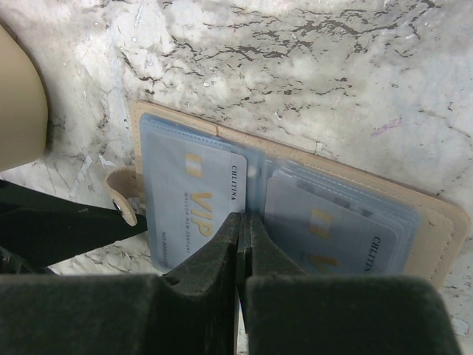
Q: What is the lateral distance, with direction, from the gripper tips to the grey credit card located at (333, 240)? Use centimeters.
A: 3.6 to the right
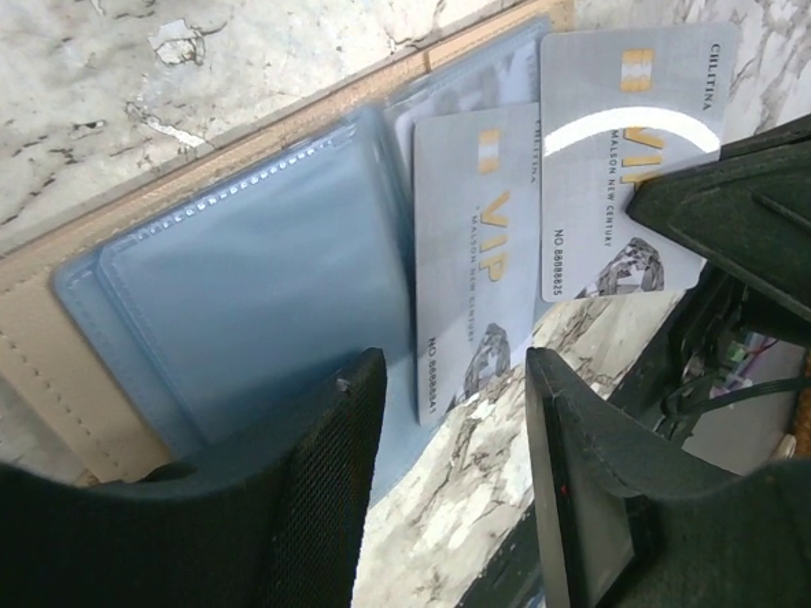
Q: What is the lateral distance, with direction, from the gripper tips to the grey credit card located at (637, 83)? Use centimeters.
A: 5.1 to the right
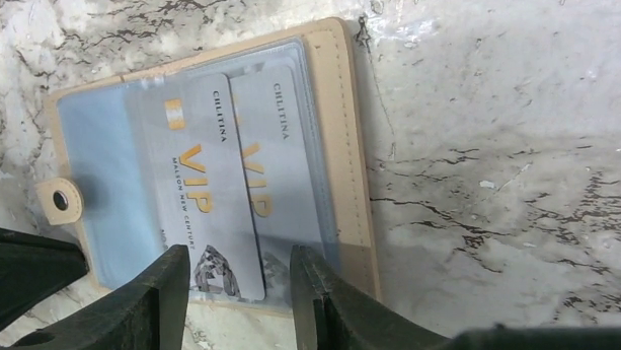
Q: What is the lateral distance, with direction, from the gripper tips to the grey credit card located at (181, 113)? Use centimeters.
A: 2.4 to the left
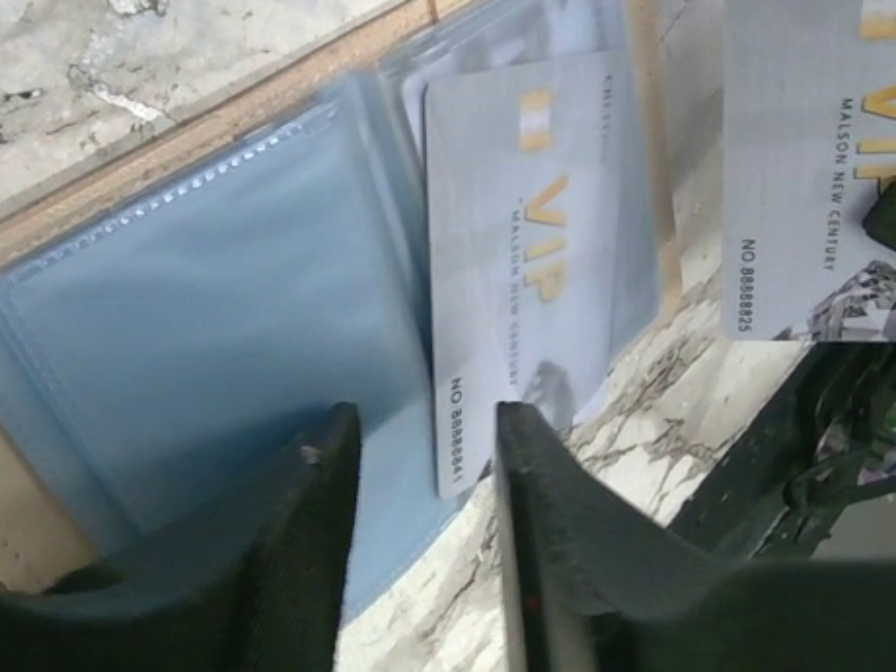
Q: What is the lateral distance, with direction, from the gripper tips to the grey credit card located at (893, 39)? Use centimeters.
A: 8.1 to the right
